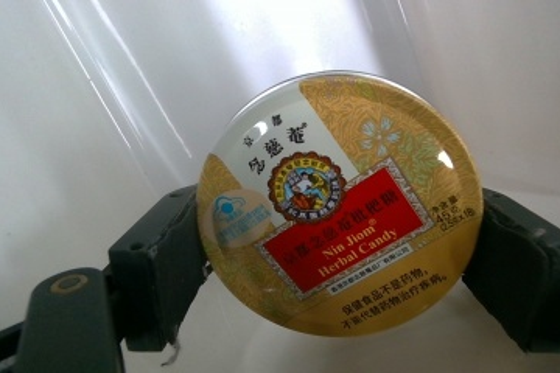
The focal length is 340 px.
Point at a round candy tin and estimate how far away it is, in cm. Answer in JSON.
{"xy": [341, 190], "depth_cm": 7.0}
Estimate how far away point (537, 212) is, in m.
0.199
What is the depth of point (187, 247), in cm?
7.8
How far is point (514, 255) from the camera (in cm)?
7.0
